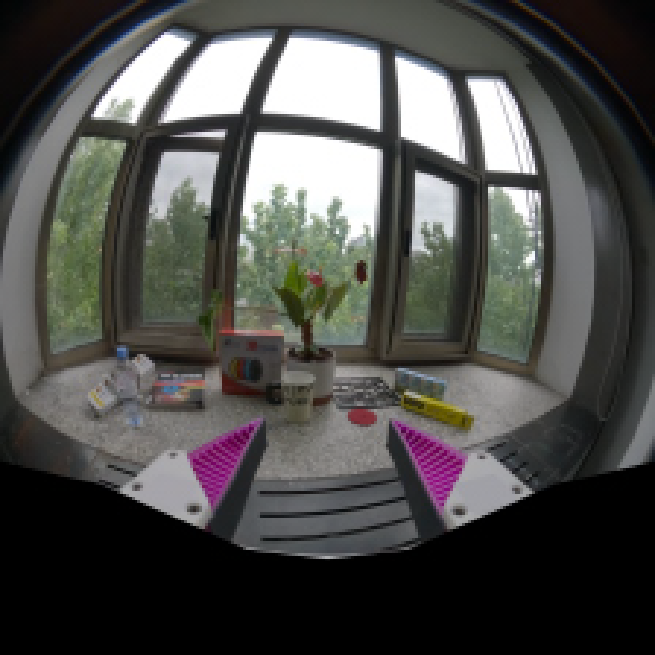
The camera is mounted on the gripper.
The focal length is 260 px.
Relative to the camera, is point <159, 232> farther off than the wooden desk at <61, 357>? wooden desk not visible
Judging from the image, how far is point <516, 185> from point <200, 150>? 1686 mm
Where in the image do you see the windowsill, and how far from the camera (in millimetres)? <352, 440>, 627 mm
